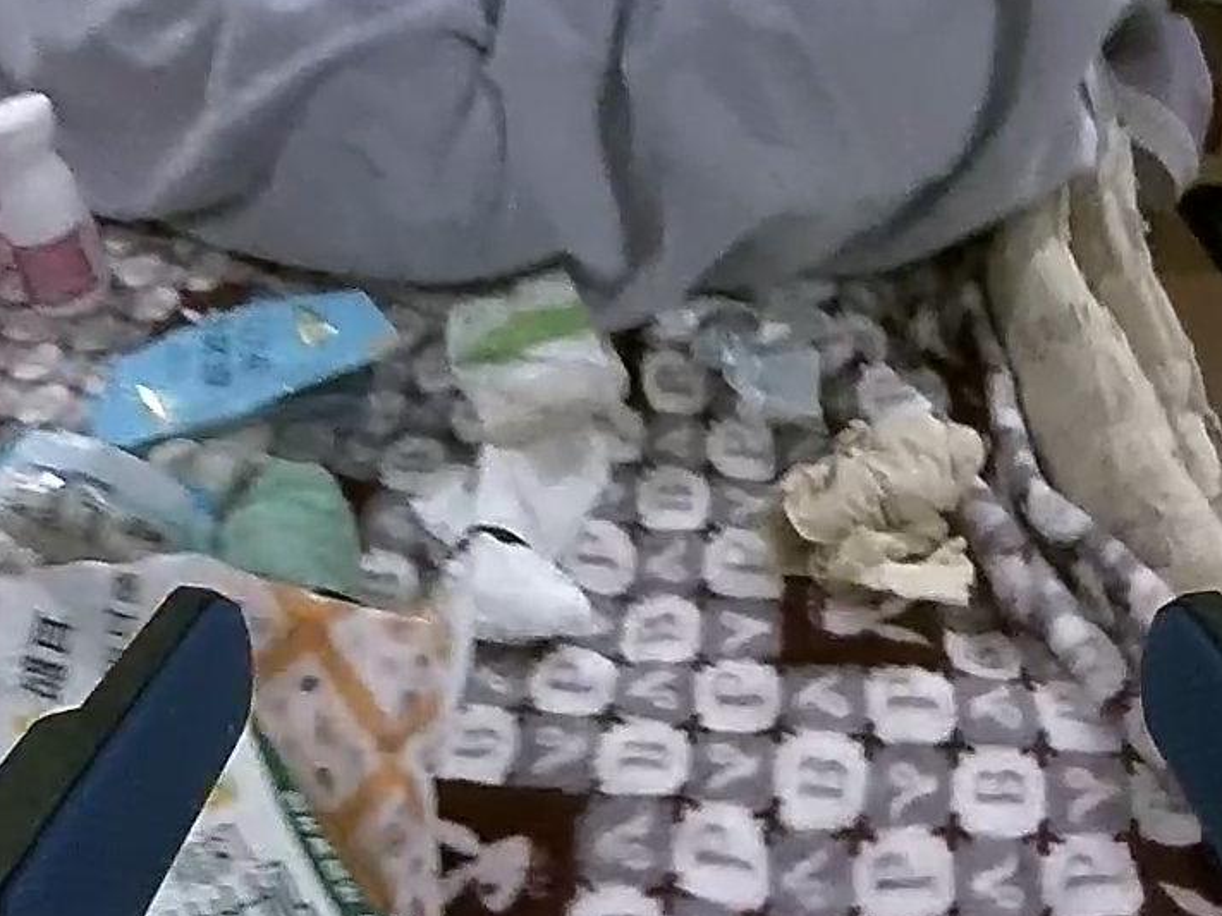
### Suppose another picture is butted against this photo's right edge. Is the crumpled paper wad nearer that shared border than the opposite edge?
yes

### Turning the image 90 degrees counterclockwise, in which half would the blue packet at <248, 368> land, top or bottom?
bottom

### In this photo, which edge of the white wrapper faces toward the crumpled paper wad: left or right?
right

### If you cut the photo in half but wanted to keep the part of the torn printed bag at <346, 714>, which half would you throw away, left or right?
right

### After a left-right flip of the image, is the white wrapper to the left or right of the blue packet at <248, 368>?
left

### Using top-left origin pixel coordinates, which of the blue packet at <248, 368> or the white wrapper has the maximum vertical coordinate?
the white wrapper

